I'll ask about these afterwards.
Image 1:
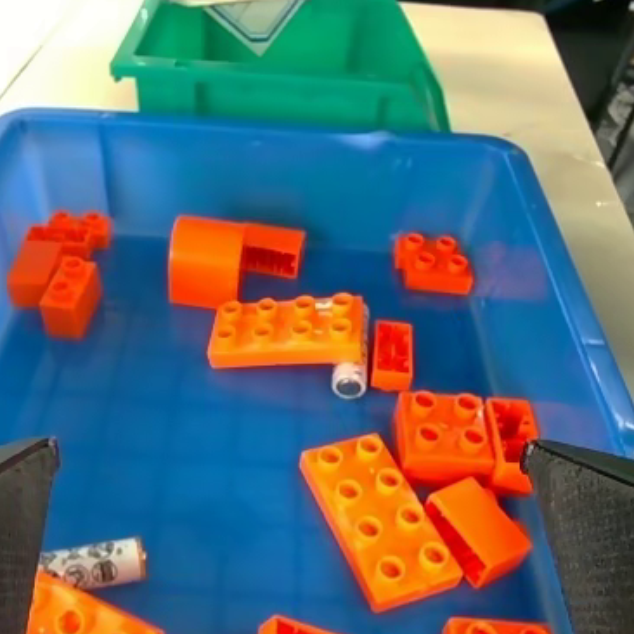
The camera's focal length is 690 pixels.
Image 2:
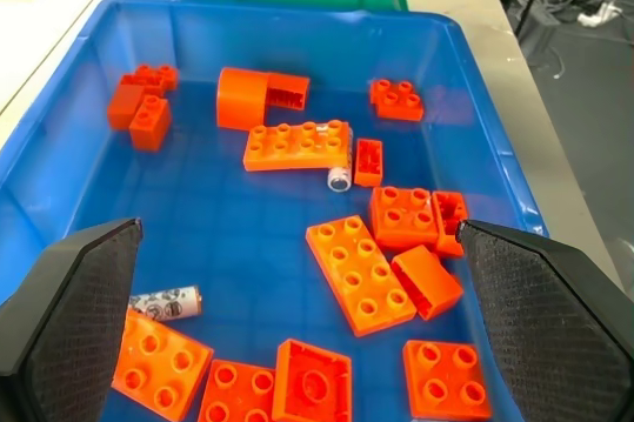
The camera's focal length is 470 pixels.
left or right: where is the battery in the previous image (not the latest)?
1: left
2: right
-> 1
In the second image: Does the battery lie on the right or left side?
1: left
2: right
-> 1
